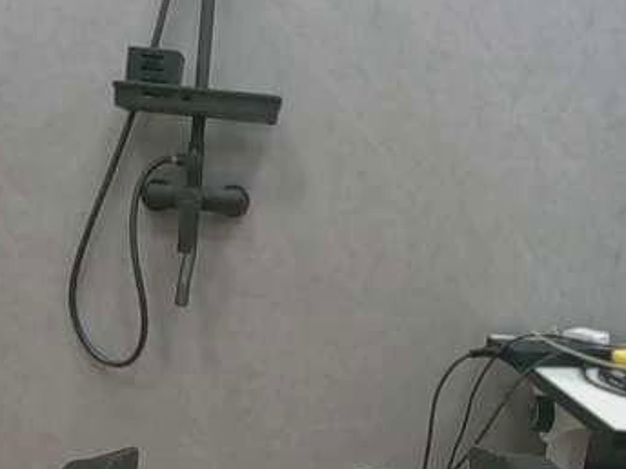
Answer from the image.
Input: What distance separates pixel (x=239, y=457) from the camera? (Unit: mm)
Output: 1372
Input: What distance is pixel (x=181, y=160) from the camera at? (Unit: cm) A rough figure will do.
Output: 125
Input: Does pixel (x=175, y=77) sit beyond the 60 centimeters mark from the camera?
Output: yes
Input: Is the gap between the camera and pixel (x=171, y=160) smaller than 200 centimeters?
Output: yes
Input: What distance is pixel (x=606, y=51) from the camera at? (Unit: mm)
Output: 1355
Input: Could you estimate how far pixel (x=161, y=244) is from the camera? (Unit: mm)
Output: 1323
